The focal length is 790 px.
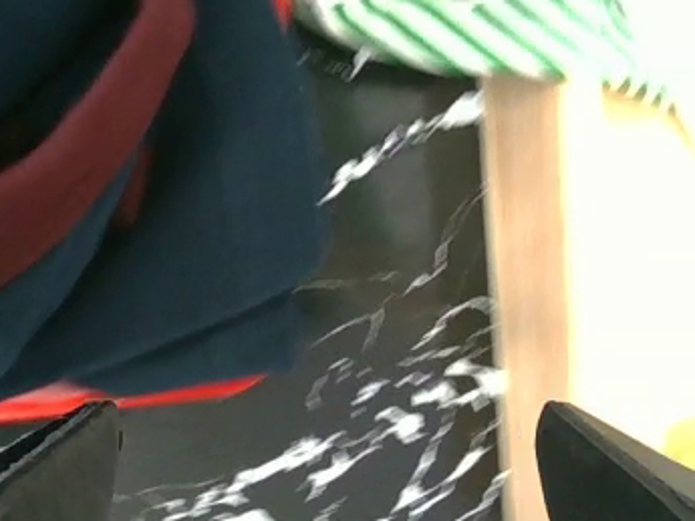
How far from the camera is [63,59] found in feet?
0.44

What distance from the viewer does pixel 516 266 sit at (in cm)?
33.2

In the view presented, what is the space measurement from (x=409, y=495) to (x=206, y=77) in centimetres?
24.4

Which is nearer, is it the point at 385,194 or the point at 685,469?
the point at 685,469

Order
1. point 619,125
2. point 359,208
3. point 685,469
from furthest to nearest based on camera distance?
1. point 619,125
2. point 359,208
3. point 685,469

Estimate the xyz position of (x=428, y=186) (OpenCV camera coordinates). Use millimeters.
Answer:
(33, -30, 331)

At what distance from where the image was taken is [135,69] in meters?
0.13

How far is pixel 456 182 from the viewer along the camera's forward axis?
1.104ft

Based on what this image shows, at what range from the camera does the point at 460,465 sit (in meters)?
0.36

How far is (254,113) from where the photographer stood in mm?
167

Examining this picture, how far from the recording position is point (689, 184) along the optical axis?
1.251 feet

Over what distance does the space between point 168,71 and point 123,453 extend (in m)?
0.20

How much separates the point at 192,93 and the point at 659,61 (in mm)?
229

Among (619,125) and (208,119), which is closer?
(208,119)

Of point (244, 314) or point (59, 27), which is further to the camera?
point (244, 314)

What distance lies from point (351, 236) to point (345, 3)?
9.4cm

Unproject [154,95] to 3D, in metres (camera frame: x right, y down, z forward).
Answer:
(-0.033, -0.028, 0.134)

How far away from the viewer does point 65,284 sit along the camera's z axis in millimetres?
135

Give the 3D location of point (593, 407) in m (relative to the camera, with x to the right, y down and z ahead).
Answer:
(0.099, 0.060, 0.317)

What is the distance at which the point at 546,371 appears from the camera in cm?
32.6

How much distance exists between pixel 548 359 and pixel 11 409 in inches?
8.30

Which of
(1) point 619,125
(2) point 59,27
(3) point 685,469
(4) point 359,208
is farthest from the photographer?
(1) point 619,125

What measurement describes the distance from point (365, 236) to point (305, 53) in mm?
75
